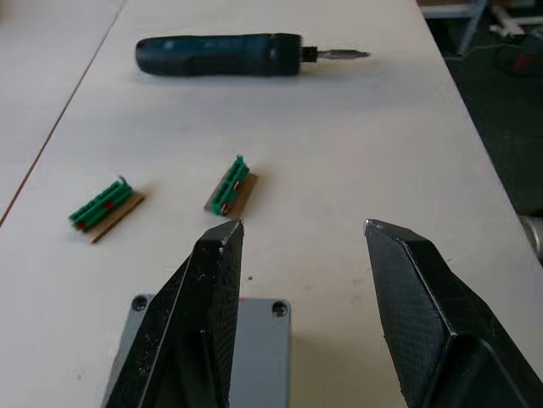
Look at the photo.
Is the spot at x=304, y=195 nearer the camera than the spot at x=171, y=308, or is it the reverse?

the spot at x=171, y=308

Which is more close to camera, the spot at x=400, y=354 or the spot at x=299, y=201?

the spot at x=400, y=354

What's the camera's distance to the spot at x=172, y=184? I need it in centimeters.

27.0 cm

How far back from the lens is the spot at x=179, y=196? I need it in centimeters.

26.2 cm

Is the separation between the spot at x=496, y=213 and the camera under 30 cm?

yes

